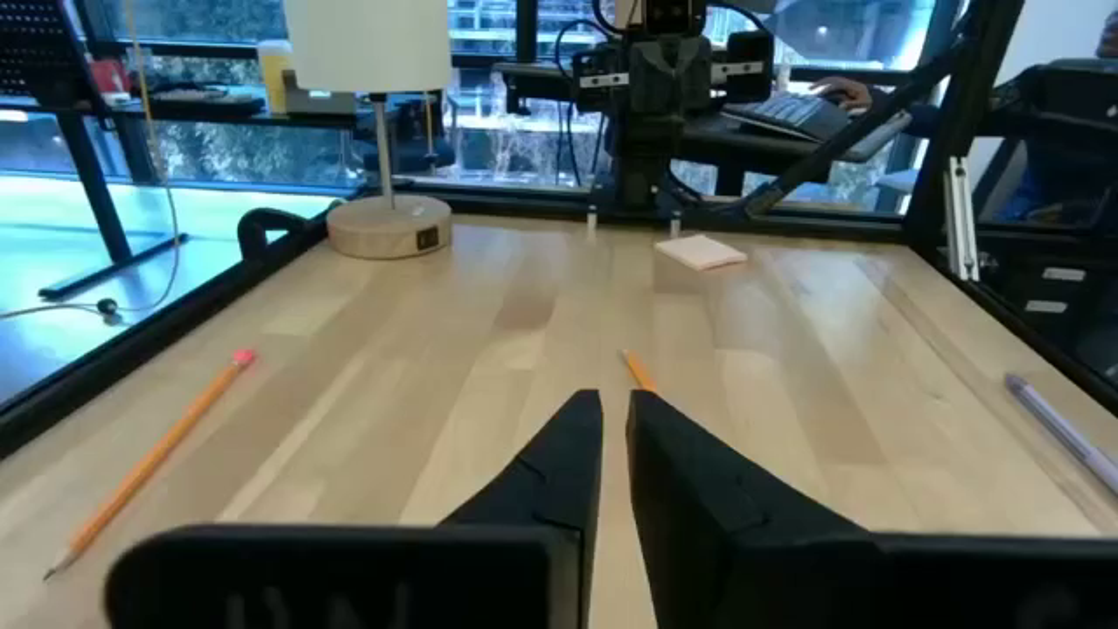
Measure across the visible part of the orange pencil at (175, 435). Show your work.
Actual span ~ 18.8 cm
Edges: (50, 577), (249, 352)
Apparent span = sqrt((249 - 50)**2 + (577 - 352)**2) = 300 px
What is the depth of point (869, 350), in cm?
48.1
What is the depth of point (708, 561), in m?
0.065
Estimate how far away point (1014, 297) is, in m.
0.748
